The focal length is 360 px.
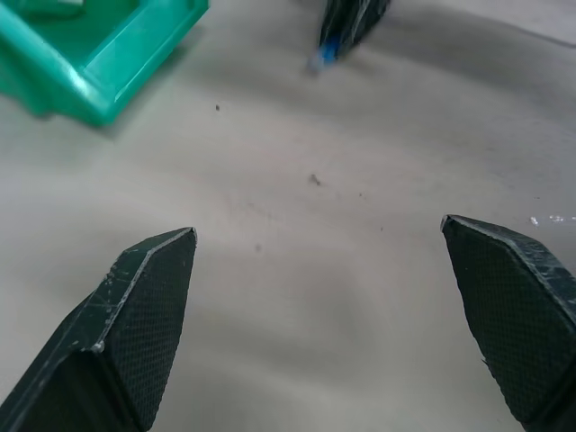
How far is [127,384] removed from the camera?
60 millimetres

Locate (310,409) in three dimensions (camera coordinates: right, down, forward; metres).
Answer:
(0.007, 0.060, 0.109)

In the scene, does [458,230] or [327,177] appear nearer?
[458,230]

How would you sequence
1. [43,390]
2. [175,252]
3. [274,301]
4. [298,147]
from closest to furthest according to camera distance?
[43,390] < [175,252] < [274,301] < [298,147]

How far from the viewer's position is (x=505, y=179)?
185mm

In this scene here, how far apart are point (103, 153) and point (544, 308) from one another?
17.8 centimetres

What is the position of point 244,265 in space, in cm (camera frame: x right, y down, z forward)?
(-1.8, 2.0, 14.6)

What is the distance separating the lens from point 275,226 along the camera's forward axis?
160 mm

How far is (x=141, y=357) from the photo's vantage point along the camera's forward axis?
0.065 metres

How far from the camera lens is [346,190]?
17.6 centimetres

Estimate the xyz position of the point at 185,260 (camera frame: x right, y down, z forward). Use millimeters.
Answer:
(-26, 11, 92)

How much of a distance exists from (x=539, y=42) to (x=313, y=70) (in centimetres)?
17.1

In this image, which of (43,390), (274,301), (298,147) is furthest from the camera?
(298,147)

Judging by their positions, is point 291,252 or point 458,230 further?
point 291,252

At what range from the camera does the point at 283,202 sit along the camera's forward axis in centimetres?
16.8

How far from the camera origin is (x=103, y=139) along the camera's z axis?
0.573 feet

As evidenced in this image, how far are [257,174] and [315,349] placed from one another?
0.091 meters

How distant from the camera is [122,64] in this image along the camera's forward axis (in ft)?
0.573

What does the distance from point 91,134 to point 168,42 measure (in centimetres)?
6.7

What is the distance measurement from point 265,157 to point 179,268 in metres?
0.107

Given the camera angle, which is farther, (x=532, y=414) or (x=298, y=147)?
(x=298, y=147)

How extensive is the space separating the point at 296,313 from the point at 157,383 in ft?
0.214

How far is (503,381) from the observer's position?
0.240 ft
